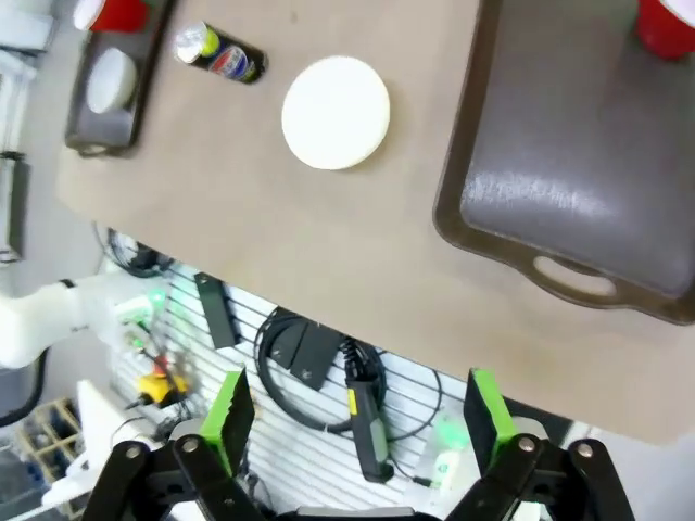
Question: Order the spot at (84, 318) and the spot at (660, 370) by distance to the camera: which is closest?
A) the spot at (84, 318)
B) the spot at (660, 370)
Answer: B

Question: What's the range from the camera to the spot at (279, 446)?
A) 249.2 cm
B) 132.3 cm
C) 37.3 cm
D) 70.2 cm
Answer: D

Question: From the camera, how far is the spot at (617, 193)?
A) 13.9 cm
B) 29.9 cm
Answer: B

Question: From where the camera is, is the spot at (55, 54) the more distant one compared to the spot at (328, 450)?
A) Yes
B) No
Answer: A

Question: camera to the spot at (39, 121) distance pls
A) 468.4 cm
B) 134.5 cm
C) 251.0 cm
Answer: C

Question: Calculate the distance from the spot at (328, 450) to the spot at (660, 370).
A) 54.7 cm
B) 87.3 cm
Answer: A

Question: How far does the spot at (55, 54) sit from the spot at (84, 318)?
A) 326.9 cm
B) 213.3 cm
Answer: A

